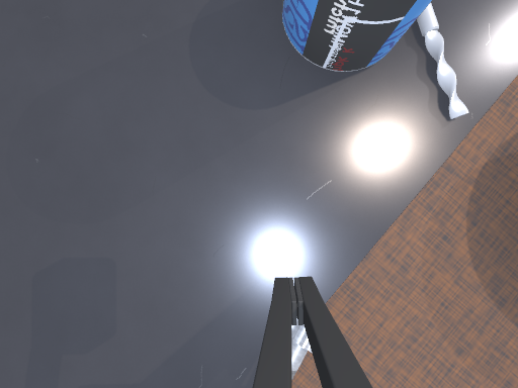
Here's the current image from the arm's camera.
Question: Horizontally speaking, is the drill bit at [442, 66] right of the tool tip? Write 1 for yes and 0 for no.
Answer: 1

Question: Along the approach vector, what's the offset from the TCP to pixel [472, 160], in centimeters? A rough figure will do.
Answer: 4 centimeters

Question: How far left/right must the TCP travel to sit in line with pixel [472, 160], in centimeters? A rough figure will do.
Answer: Right 11 centimeters

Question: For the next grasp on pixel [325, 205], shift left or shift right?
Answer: Right

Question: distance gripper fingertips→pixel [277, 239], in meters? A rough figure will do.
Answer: 0.03 meters

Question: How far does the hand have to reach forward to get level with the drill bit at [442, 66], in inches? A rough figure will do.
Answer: 2 inches

